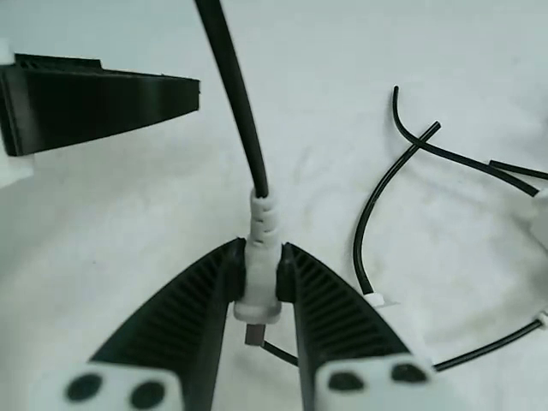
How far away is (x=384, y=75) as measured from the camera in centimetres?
29.2

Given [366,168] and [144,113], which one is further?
[366,168]

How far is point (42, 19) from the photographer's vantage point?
436mm

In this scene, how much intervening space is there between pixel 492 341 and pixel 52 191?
296 mm

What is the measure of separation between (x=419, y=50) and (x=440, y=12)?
0.172ft

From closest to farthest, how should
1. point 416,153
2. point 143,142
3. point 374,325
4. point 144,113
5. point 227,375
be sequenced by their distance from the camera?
point 374,325 < point 144,113 < point 227,375 < point 416,153 < point 143,142

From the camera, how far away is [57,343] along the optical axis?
0.220 m

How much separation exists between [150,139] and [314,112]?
5.01 inches

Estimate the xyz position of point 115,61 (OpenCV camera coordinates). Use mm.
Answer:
(-155, -135, 363)

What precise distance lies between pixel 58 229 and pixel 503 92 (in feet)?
1.036

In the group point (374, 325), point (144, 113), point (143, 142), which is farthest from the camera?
point (143, 142)

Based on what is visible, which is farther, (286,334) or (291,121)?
(291,121)

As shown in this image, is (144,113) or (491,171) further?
(491,171)

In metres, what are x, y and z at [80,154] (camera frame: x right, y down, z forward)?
(-0.156, -0.040, 0.302)

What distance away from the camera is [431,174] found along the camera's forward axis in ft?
0.772

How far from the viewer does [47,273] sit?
9.74 inches

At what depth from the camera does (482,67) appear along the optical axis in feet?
0.911

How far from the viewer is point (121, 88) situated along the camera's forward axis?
0.391 ft

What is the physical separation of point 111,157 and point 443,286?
245 millimetres

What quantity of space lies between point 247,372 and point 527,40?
0.299m

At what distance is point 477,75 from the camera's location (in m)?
0.274

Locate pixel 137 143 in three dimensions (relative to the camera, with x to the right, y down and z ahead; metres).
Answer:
(-0.110, -0.048, 0.298)

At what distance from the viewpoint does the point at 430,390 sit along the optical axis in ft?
0.240
